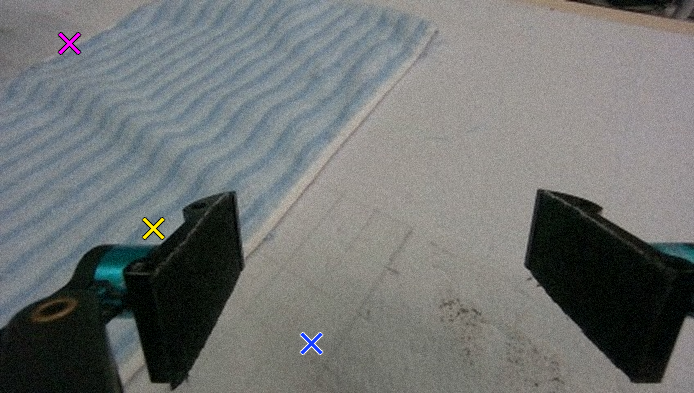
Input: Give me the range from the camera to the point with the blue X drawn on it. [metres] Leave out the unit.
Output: 0.136
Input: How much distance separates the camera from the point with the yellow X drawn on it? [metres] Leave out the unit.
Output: 0.173
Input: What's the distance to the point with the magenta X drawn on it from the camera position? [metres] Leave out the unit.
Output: 0.304
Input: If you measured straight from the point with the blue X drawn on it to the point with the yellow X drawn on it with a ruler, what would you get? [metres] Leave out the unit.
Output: 0.098
